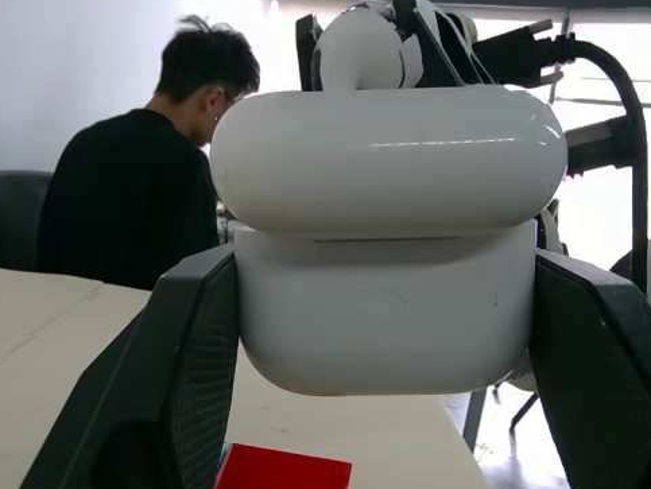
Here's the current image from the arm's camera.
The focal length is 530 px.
Which is nearest the camera out of point (322, 466) and point (355, 196)?
[A] point (355, 196) [B] point (322, 466)
A
How far apart, point to point, are point (322, 466) and the white case near (387, 162)?
[A] 280 millimeters [B] 72 millimeters [C] 142 millimeters
A
What's the distance from my viewpoint to point (243, 299)?
[A] 48 millimeters [B] 92 millimeters
B
Estimate the distance from the camera to the white case near (387, 162).
[A] 125 millimeters [B] 74 millimeters
B
What's the straight distance from point (214, 252) over to point (247, 244)? (in mm)
11 millimeters
Depth reading at point (214, 252)?
[A] 98 millimeters [B] 57 millimeters [C] 33 millimeters [D] 20 millimeters
A
